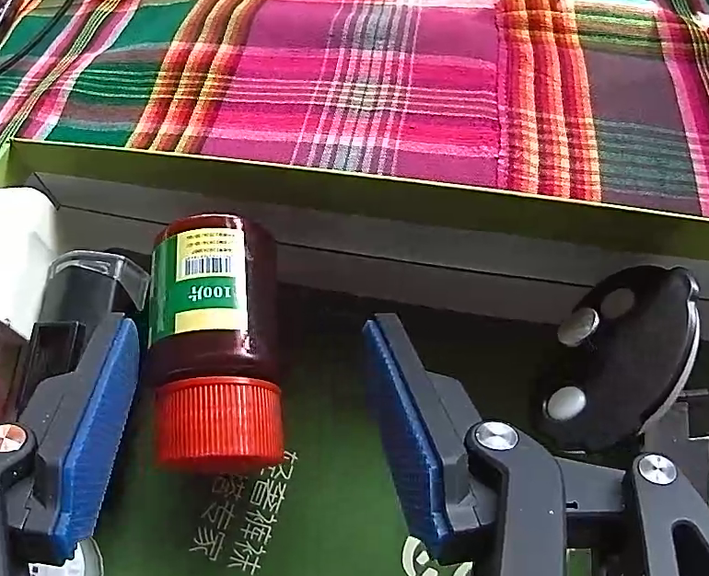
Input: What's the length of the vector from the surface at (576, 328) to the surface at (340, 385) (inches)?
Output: 2.3 inches
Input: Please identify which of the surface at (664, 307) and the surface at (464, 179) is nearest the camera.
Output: the surface at (664, 307)
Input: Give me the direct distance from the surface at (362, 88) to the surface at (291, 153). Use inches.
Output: 1.4 inches
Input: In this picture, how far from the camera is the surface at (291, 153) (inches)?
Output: 7.0 inches
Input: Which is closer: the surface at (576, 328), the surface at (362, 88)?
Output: the surface at (576, 328)
